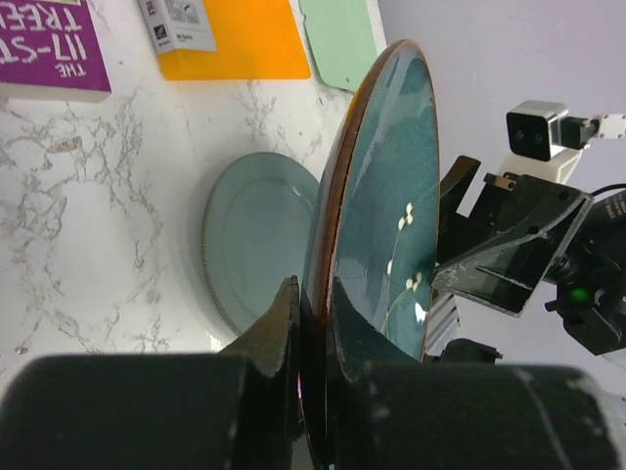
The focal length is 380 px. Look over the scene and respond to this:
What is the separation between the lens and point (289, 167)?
470mm

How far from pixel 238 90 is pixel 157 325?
0.875ft

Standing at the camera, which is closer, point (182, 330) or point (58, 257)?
point (58, 257)

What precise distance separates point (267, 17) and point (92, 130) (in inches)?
11.34

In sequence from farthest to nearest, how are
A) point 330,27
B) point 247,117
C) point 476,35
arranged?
point 476,35
point 330,27
point 247,117

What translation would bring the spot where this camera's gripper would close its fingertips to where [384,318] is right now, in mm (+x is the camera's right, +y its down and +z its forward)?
(43, 33, 89)

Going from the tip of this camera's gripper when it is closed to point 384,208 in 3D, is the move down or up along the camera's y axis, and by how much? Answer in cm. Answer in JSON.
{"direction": "up", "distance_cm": 3.5}

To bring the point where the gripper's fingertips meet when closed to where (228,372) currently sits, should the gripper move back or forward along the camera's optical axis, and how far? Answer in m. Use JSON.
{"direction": "back", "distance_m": 0.116}

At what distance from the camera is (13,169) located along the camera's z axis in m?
0.258

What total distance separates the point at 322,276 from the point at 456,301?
84.3 cm

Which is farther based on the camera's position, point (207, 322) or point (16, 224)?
point (207, 322)

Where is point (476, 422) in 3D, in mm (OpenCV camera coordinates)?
(13, 15, 31)

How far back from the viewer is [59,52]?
0.268 m

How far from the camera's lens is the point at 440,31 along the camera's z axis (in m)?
0.758

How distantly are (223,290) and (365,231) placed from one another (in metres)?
0.201

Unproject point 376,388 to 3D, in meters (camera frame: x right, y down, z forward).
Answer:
(0.005, 0.013, 0.032)

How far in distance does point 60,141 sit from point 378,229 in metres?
0.245

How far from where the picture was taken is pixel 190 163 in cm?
36.9

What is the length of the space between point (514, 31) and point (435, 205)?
23.85 inches

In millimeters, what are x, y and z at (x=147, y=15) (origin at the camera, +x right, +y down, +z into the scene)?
(-156, -202, 346)

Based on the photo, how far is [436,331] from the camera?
772 mm

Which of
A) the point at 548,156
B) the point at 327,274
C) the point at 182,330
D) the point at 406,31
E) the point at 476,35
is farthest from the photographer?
the point at 406,31

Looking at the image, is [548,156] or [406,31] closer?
[548,156]

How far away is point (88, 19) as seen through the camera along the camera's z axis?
288 millimetres

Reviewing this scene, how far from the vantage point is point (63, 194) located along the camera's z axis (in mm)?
280

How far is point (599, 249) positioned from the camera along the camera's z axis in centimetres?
32.5

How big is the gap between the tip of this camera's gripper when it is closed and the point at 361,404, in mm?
117
